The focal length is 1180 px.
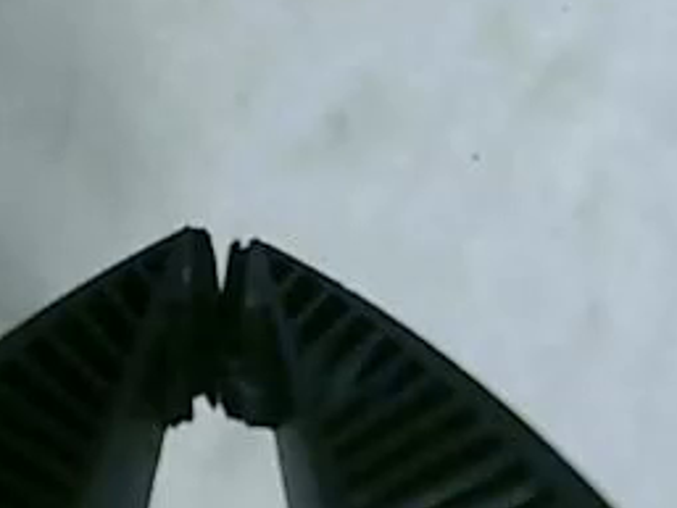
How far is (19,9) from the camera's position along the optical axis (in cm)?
15.2

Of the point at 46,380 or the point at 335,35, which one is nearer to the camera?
the point at 46,380

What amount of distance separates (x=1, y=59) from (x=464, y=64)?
0.231ft

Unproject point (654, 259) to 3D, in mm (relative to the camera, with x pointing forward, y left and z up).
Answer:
(202, -53, -1)

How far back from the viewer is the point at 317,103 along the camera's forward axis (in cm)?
17.2

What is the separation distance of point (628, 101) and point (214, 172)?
7.3 centimetres

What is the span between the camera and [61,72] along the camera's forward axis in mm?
155

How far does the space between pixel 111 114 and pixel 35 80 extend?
1.1 centimetres

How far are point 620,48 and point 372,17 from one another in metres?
0.045

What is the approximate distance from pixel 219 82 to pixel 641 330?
0.085 m

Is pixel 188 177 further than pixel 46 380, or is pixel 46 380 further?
pixel 188 177

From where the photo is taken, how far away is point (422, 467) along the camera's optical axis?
10.0cm

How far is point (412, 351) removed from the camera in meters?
0.113

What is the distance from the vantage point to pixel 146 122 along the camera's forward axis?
161 mm

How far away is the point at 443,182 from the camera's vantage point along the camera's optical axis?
18.2 cm

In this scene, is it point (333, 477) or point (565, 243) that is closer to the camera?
point (333, 477)

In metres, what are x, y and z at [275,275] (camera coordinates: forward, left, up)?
(0.129, 0.007, -0.002)

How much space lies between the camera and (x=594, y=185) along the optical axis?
0.194 m

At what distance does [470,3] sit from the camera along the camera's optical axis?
18.1 cm

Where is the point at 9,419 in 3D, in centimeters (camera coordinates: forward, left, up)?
(10.4, 2.8, -1.4)
